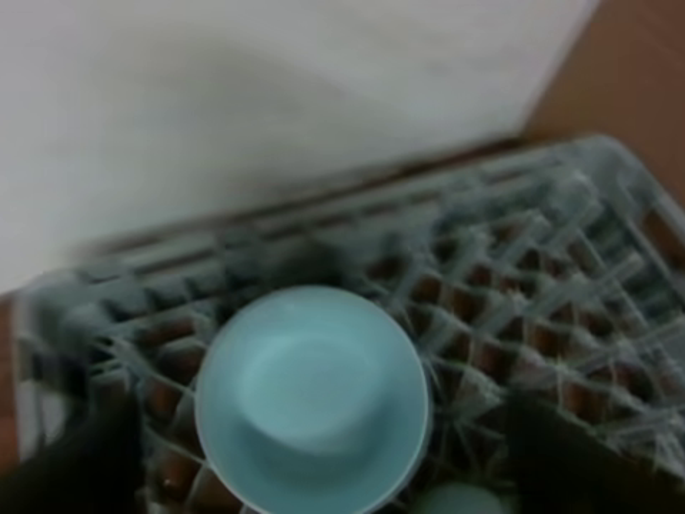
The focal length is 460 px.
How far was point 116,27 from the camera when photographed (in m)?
0.24

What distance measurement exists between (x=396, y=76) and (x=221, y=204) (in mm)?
185

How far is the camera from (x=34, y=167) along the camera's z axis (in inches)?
11.54

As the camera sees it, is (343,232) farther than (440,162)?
No

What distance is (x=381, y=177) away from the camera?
0.49 m

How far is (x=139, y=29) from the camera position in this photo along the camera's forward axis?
25.1cm

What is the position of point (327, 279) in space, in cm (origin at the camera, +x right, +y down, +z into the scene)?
(-1.4, 2.0, 41.0)

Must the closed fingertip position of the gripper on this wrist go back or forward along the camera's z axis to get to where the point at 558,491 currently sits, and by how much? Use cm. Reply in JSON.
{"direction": "back", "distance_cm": 2.1}

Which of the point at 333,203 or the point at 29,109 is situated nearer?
the point at 29,109

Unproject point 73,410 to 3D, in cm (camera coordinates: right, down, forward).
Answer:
(-18.7, 10.7, 30.9)

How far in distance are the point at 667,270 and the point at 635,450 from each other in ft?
0.49

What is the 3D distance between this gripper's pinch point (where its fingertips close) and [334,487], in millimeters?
171

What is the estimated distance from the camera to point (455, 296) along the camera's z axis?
416 mm

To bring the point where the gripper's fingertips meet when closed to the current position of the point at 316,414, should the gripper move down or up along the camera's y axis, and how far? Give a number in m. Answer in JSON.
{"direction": "down", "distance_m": 0.056}

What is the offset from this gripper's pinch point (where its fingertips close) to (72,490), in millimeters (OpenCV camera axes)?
(-31, -2, -34)

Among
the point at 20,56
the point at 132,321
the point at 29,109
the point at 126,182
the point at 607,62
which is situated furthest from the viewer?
the point at 607,62

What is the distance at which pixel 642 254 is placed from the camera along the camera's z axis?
0.41 m

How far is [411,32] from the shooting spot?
34.4 centimetres

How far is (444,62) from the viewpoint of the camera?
1.271 ft

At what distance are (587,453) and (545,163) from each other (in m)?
0.38

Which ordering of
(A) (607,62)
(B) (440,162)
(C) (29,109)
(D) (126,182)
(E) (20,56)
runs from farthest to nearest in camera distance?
(B) (440,162)
(A) (607,62)
(D) (126,182)
(C) (29,109)
(E) (20,56)

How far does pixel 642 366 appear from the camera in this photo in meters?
0.40

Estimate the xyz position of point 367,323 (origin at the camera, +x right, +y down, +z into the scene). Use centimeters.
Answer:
(1.4, 3.9, 27.1)

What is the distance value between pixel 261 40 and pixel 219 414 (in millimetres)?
230

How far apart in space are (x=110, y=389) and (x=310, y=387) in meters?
0.18

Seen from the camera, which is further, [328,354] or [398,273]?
[398,273]

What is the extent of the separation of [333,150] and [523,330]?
22.7cm
